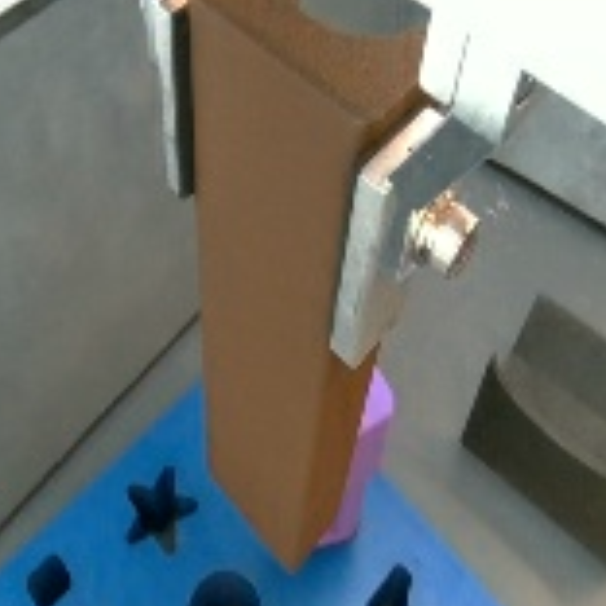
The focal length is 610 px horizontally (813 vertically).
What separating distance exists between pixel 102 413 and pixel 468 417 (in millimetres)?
267

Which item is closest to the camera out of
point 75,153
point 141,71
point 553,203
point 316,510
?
point 316,510

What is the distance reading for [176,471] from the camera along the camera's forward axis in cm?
37.7

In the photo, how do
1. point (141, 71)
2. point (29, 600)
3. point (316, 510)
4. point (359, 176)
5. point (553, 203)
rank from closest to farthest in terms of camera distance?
point (359, 176) < point (316, 510) < point (29, 600) < point (141, 71) < point (553, 203)

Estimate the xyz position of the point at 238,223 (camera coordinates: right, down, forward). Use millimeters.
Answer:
(-16, -14, 149)

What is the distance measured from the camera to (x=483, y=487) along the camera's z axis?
0.441m

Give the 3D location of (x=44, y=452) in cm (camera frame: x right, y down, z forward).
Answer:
(-18.6, 8.0, 41.7)

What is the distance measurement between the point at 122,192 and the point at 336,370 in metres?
0.350

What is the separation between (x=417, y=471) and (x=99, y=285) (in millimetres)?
256

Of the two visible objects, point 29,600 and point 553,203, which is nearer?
point 29,600

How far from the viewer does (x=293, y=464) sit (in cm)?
18.0

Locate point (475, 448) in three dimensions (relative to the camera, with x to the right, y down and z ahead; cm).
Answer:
(12.4, 7.9, 45.0)

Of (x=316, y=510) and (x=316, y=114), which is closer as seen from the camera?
(x=316, y=114)

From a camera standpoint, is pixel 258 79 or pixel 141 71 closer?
pixel 258 79

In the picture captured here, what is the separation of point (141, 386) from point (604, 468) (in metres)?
0.321

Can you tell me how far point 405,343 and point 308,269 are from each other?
377 millimetres

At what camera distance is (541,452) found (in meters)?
0.409

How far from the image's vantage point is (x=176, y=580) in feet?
1.121

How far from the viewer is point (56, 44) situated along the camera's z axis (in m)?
0.436

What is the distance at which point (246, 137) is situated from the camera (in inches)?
5.23

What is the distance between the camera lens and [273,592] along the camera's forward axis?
0.342m

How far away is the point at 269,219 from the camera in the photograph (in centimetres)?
13.9
